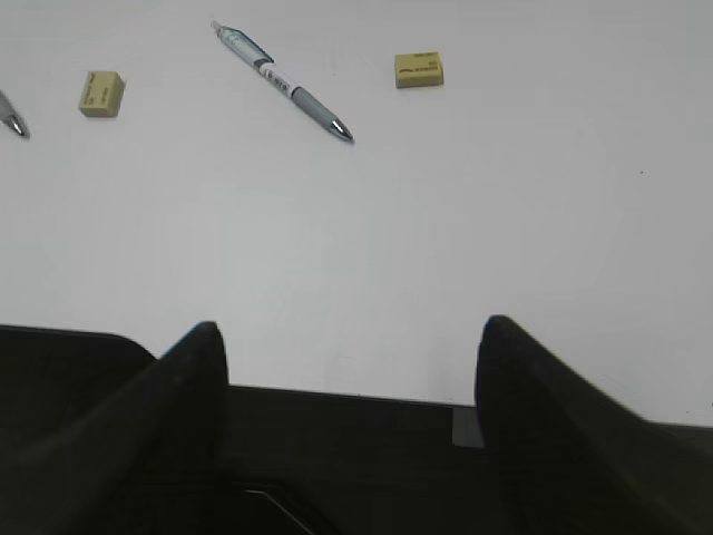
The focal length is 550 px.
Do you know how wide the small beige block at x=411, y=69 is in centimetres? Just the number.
2.2
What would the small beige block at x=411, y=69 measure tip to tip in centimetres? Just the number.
3.3
